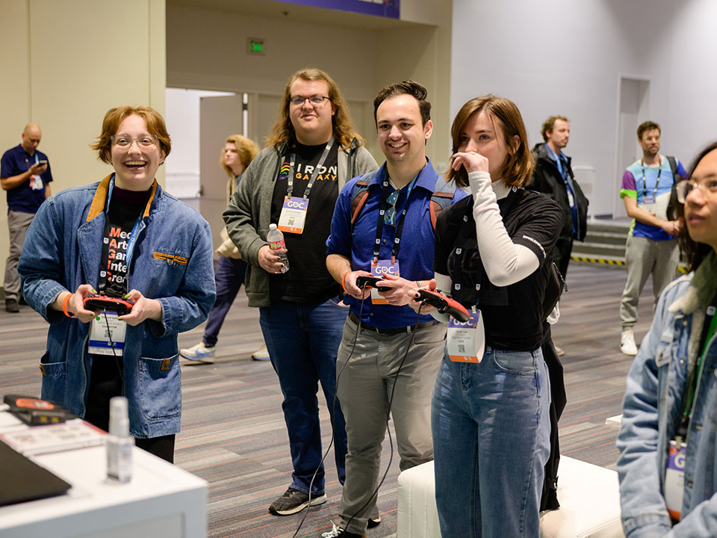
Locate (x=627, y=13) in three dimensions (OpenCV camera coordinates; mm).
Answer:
(4648, -4416, 13983)

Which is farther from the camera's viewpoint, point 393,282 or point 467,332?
point 393,282

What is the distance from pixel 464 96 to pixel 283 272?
916 centimetres

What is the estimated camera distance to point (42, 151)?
833 cm

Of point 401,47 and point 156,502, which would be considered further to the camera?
point 401,47

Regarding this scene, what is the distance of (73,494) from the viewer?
4.07 feet

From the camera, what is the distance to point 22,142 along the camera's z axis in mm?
8182

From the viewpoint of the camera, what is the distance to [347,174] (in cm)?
314

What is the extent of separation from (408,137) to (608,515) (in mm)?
1291

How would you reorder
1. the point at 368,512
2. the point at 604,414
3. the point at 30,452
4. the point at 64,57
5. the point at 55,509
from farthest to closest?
the point at 64,57
the point at 604,414
the point at 368,512
the point at 30,452
the point at 55,509

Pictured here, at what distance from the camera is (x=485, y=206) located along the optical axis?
1.96 meters

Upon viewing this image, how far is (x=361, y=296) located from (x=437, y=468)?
0.64 m

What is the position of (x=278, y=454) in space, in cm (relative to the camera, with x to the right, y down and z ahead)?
(-39, 90, 398)

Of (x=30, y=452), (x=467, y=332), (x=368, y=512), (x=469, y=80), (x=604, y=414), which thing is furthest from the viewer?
(x=469, y=80)

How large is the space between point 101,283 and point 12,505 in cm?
114

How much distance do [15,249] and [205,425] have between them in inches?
173

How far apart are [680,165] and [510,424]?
523cm

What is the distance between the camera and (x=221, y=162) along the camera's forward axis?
612cm

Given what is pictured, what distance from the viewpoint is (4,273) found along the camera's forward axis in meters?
8.17

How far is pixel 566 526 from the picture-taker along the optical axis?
2.32 metres

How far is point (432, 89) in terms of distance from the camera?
457 inches

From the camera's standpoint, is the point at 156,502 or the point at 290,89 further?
the point at 290,89

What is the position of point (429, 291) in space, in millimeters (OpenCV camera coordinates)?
(188, 58, 2141)
